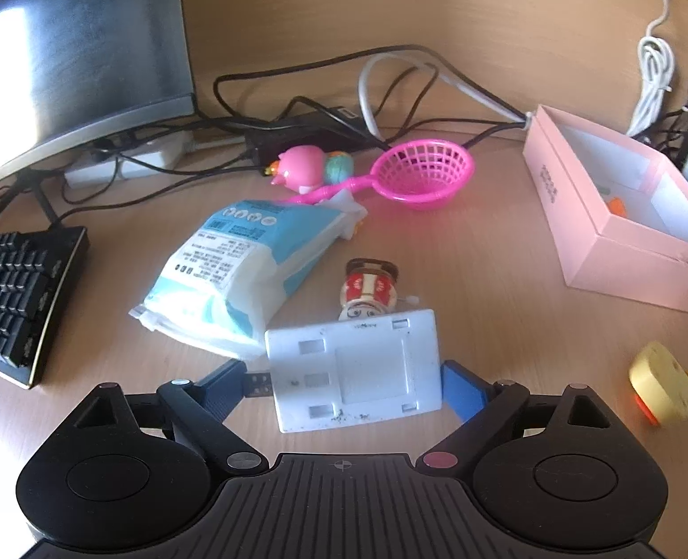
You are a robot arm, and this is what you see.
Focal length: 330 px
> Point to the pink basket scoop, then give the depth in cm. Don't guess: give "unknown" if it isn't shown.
[423, 174], 26.6 centimeters
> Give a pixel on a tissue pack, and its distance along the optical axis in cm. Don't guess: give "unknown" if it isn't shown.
[247, 274], 16.0 centimeters
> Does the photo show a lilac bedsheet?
no
